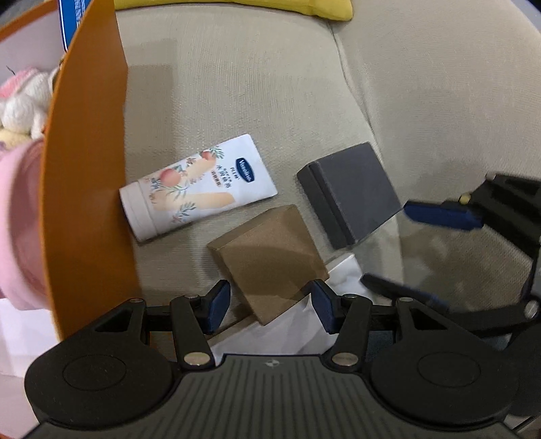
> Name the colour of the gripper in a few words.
Black
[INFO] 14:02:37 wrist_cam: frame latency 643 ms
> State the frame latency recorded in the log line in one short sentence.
The frame latency is 643 ms.
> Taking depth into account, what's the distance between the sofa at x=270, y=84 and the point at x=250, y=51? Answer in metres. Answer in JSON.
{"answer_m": 0.049}
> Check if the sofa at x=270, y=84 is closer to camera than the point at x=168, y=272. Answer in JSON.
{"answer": false}
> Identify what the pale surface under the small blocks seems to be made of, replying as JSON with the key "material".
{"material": "fabric"}
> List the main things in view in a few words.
Small blocks, open box, black gripper, pale fabric
